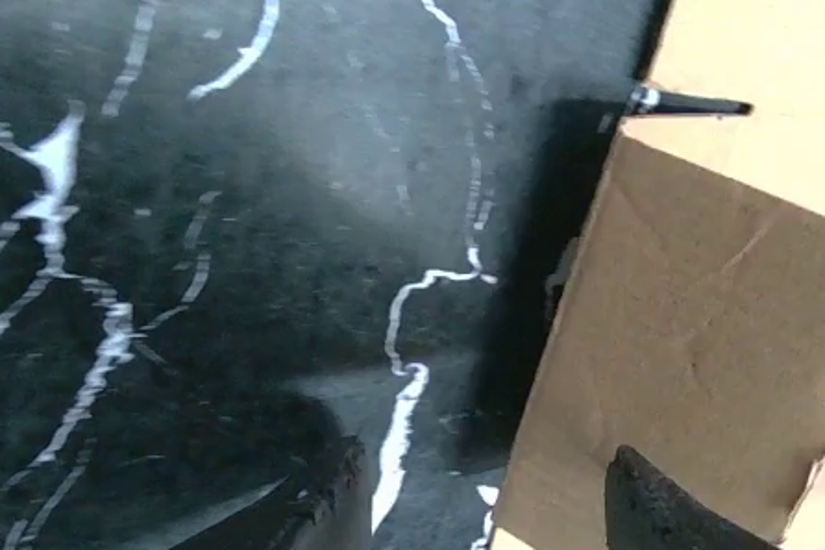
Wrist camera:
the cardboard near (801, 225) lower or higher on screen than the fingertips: higher
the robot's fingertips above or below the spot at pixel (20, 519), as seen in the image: above
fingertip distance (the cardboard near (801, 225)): 68 millimetres
